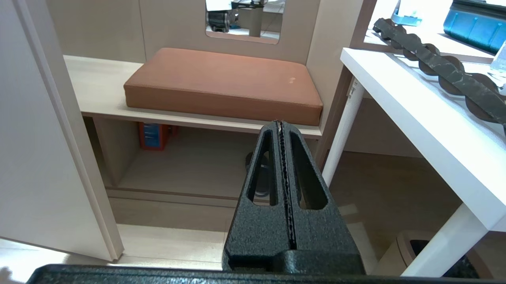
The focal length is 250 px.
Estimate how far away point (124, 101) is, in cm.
90.6
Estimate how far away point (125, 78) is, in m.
1.05
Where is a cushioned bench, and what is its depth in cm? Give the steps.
Position in the image: (223, 83)
Opposite edges: (132, 75), (318, 94)
Span in the image = sqrt((318 - 132)^2 + (94 - 75)^2) = 187 px
True span: about 66.8 cm
Distance from the camera = focal length * true span / span in the image = 250 * 66.8 / 187 = 89.3 cm
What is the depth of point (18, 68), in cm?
48.1
